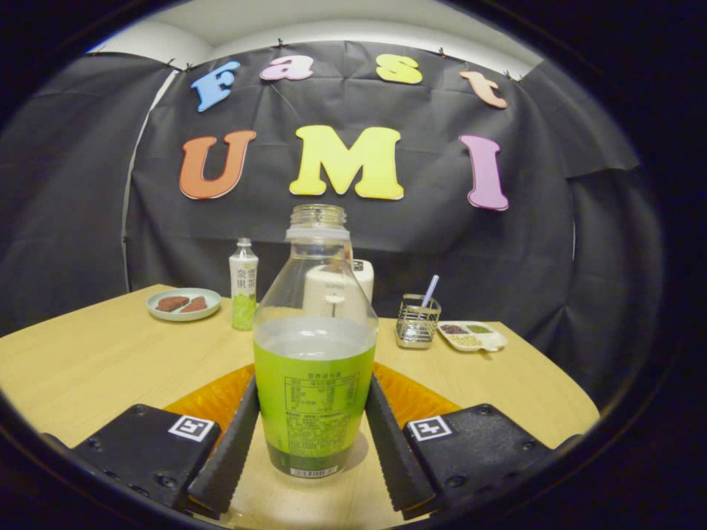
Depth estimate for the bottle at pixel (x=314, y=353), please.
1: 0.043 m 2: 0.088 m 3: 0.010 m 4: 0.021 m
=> 2: 0.088 m
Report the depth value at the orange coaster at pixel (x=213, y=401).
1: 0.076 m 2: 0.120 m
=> 1: 0.076 m
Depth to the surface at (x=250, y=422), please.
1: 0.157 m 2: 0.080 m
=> 2: 0.080 m
